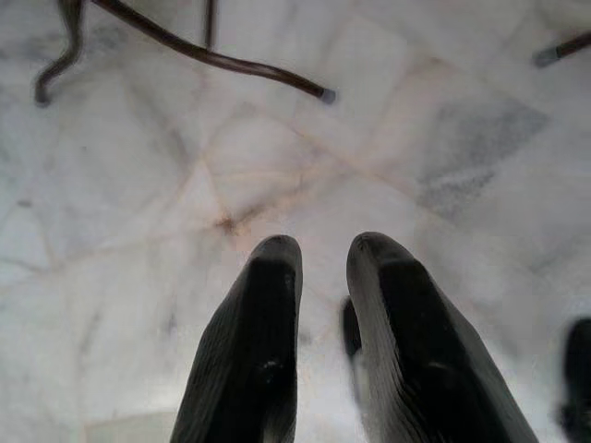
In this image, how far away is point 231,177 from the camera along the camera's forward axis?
693 mm

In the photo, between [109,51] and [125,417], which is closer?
[125,417]

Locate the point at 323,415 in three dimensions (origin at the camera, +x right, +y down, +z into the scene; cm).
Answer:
(3.7, 30.6, 60.1)

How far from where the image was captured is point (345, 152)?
0.667 m

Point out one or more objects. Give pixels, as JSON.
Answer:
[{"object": "floor", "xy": [139, 185]}]

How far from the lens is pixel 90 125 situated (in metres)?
0.805

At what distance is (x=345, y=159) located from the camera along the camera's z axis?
66.5cm

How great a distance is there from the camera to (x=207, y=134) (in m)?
0.728

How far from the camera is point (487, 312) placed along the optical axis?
598mm

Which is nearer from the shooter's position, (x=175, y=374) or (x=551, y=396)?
(x=551, y=396)

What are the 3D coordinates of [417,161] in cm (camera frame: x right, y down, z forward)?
(20.2, -10.7, 64.9)

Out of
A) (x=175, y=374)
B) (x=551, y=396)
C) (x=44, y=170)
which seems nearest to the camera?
(x=551, y=396)

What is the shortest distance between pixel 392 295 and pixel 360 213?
0.589m

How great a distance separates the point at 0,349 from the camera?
714 millimetres

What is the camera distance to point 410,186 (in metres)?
0.643

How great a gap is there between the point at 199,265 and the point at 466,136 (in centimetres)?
51.7

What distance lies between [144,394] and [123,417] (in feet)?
0.178

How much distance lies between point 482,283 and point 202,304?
46.8 centimetres
